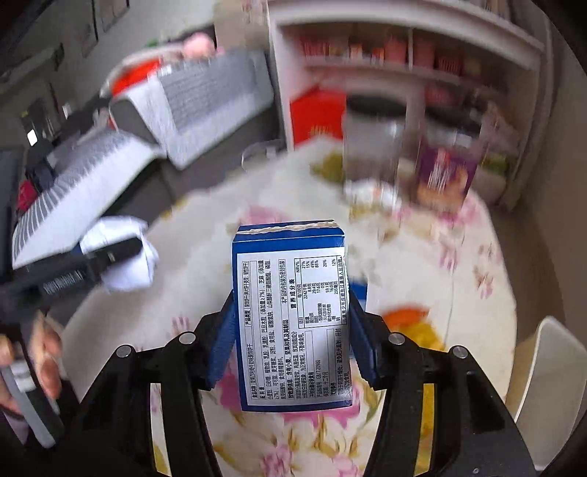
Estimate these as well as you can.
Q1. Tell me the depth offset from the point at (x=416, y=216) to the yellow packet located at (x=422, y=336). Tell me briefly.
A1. -133 mm, approximately.

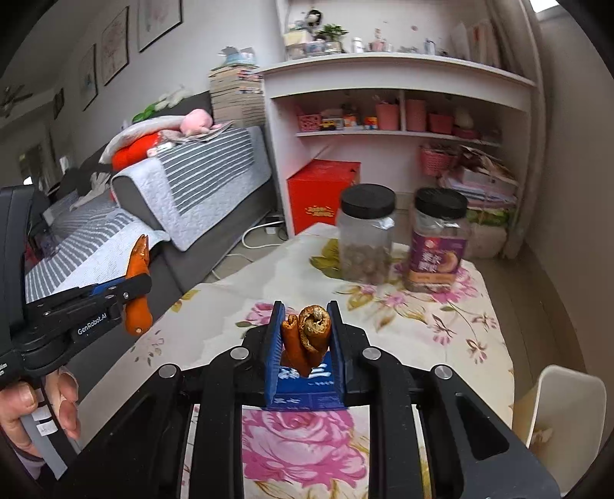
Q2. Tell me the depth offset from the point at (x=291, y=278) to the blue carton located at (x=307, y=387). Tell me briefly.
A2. -230 mm, approximately.

